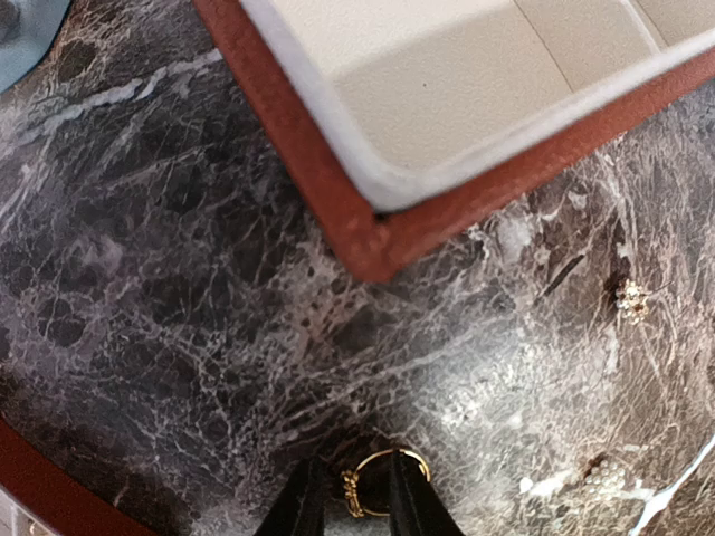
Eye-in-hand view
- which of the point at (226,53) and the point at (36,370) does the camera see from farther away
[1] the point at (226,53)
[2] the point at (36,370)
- 2
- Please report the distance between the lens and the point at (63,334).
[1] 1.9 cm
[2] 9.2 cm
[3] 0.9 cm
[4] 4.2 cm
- 2
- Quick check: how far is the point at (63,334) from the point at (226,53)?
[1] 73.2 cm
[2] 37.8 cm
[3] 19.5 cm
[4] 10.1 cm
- 4
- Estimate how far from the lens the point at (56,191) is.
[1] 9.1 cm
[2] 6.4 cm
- 1
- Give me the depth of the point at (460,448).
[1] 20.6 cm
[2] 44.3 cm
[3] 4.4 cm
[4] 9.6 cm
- 4
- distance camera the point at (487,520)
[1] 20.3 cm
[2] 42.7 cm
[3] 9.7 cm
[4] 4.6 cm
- 3
